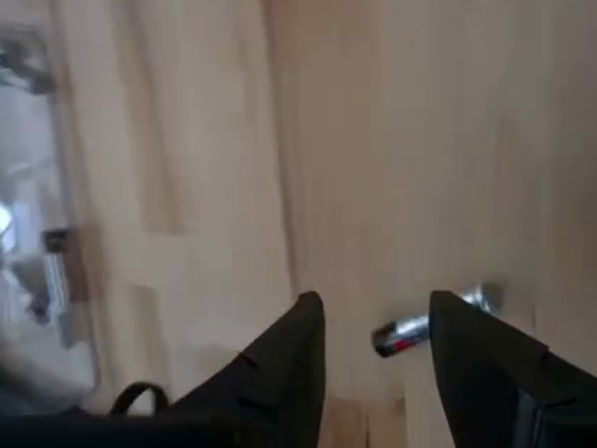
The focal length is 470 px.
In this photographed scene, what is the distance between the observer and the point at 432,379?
0.499 ft

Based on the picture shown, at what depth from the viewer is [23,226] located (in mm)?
324

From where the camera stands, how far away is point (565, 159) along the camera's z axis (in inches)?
4.56

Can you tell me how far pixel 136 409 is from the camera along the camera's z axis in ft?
0.907

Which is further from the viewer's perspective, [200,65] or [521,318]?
[200,65]

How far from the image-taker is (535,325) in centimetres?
12.8

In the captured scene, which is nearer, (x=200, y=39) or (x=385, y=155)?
(x=385, y=155)

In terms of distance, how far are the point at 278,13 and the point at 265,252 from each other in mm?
88

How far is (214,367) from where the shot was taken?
22.4 cm

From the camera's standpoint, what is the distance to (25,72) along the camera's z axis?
273 millimetres

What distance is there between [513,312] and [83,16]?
0.771 ft

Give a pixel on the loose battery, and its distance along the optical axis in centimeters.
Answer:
(401,337), 15.6 centimeters

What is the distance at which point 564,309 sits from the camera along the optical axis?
123 millimetres

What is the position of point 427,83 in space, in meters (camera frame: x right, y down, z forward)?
(0.038, -0.041, 0.135)

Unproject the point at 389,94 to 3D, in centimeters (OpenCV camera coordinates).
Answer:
(2.8, -4.0, 14.3)

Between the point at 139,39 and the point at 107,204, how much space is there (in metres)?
0.088

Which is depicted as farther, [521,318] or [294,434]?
[521,318]

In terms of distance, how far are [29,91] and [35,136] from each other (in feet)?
0.089
